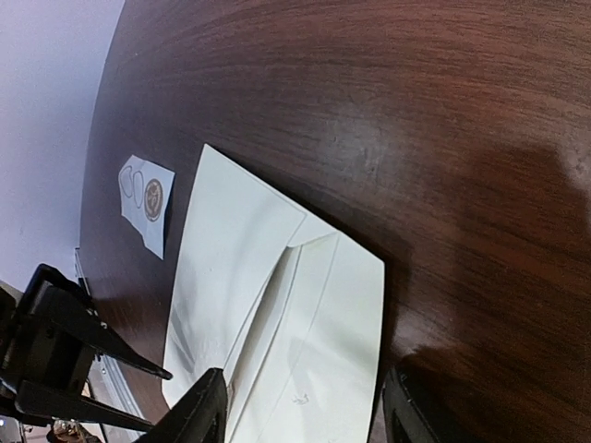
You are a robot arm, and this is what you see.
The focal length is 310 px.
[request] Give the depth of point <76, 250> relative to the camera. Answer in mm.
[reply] Approximately 606 mm.
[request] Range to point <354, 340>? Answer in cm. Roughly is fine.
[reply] Approximately 10 cm.
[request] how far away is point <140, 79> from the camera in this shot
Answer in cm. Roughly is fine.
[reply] Approximately 28 cm.
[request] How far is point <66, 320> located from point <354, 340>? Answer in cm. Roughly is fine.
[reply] Approximately 15 cm.
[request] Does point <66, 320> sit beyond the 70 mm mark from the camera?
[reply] Yep.
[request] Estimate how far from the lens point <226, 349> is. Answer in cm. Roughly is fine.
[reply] Approximately 16 cm.
